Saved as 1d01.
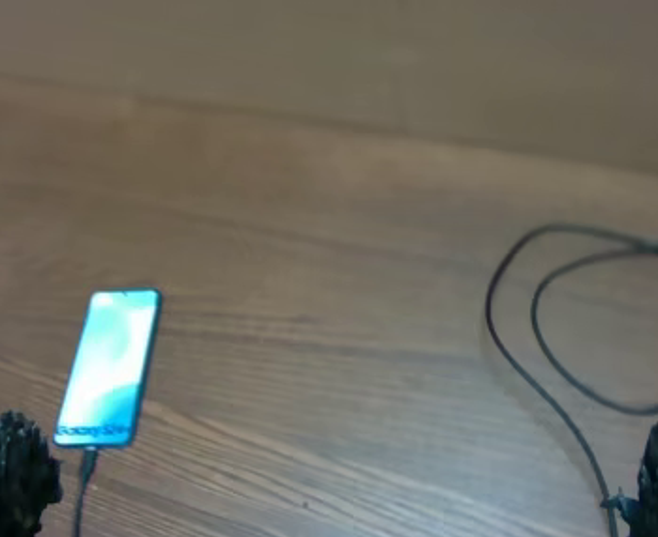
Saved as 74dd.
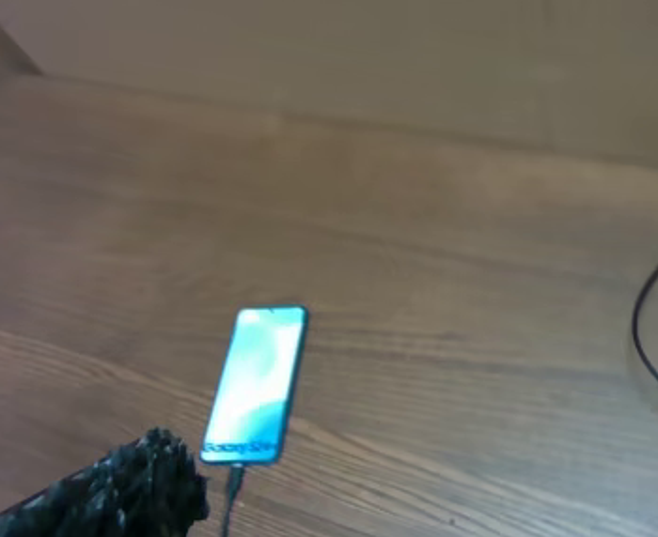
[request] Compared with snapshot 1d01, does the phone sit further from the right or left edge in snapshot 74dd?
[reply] left
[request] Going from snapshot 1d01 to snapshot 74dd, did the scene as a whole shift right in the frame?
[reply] yes
